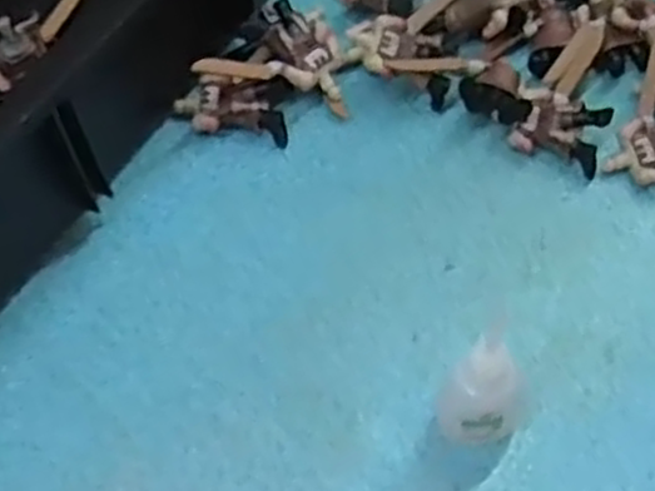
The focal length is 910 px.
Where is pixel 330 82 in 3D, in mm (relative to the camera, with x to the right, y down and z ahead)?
(2, -86, 480)

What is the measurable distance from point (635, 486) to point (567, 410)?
4.2 cm

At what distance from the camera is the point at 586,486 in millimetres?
377

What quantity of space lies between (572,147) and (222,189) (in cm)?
17.8

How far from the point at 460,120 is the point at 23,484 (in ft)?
0.855

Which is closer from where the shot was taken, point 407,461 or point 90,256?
point 407,461

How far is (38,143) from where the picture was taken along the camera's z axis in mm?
386

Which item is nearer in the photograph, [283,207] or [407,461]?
[407,461]

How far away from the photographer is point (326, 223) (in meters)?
0.456

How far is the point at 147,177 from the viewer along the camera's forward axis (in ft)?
1.552

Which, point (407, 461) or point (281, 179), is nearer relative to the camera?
point (407, 461)

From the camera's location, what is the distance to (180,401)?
41.0 cm

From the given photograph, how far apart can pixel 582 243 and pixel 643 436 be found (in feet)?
0.327

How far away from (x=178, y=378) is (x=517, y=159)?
0.198m

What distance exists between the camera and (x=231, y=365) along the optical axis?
41.7 centimetres

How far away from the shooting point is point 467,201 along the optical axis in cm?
45.7

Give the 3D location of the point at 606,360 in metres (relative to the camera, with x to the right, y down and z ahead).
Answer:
(0.127, 0.052, 0.406)

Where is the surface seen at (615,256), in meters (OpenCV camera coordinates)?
(0.141, 0.006, 0.435)

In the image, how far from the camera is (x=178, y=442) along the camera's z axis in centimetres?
39.9

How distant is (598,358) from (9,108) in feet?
0.881

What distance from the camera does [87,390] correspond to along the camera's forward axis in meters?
0.415
